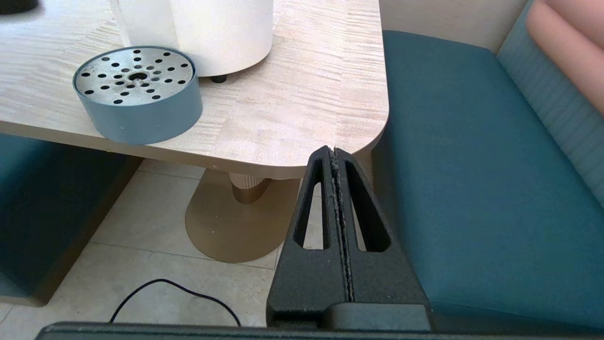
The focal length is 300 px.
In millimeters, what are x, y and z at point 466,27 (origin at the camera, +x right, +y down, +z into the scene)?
(737, -651, 1340)

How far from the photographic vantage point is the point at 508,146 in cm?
85.4

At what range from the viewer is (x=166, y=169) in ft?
3.925

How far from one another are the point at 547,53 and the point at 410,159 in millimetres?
724

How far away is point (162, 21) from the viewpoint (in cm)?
33.3

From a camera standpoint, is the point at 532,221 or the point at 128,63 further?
the point at 532,221

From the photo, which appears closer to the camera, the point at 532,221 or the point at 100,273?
the point at 532,221

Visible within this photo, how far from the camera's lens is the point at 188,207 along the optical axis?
1.084 m

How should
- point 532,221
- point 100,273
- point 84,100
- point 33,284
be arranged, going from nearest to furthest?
point 84,100 < point 532,221 < point 33,284 < point 100,273

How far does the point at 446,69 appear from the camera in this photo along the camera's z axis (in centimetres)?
112.4

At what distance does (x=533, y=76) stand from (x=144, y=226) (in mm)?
1502

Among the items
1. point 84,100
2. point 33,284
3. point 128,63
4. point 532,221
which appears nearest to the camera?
point 84,100

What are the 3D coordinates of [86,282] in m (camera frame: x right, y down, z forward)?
(-0.652, 0.332, 0.891)

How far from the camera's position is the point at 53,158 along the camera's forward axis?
29.63 inches

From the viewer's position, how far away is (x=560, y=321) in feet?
1.857

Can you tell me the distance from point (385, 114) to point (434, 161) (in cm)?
46.8

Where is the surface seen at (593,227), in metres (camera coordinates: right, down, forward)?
(0.678, 0.131, 0.690)

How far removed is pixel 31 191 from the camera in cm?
70.0

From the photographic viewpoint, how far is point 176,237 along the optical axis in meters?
1.001

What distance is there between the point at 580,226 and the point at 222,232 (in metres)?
0.984

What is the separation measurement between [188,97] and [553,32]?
122.4 cm

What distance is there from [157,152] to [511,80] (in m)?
1.295

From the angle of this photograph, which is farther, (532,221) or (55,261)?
(55,261)
